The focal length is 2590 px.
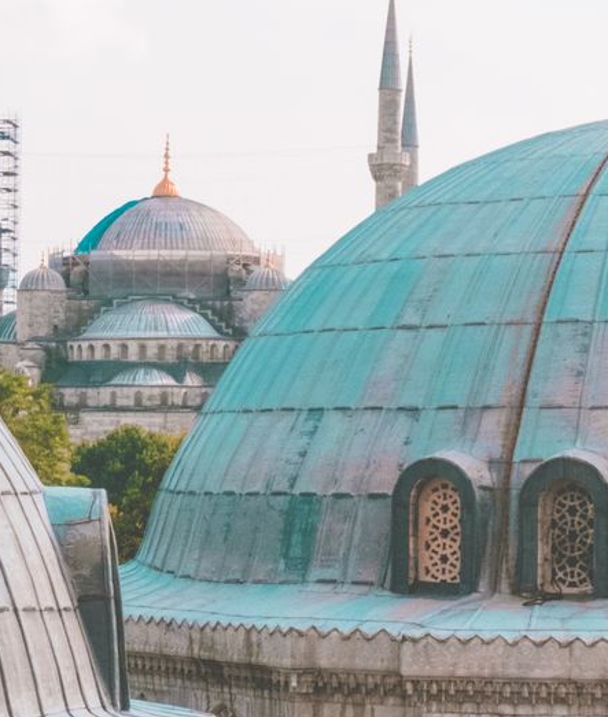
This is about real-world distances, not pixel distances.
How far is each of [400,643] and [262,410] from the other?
397 centimetres

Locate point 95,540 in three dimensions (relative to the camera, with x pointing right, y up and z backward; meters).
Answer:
(-1.43, -1.26, -17.88)

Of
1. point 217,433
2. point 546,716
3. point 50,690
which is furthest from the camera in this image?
point 217,433

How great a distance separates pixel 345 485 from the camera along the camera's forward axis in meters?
23.7

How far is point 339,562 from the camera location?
76.9 feet

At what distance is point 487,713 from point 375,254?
5.69 m

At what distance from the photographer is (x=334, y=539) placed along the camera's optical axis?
23567 mm

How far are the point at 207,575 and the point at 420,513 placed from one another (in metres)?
2.73

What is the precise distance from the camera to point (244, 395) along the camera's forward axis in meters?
25.7

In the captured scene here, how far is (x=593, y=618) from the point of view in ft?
71.8

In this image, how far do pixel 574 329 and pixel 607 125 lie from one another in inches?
169

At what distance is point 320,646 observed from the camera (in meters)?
22.2

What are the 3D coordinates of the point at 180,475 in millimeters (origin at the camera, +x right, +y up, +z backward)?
(-1246, -1176, -26227)

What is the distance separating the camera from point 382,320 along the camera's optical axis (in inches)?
970

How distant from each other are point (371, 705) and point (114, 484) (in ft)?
168

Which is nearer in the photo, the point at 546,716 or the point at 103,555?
the point at 103,555

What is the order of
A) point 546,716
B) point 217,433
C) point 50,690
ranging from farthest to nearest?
point 217,433 → point 546,716 → point 50,690

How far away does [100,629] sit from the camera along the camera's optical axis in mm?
17730

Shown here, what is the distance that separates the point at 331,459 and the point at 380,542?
103 cm

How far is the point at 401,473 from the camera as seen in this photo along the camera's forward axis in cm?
2292

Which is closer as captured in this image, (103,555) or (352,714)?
(103,555)

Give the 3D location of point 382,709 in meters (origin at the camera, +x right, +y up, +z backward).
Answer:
(0.65, -2.95, -22.12)

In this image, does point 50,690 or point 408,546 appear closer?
point 50,690
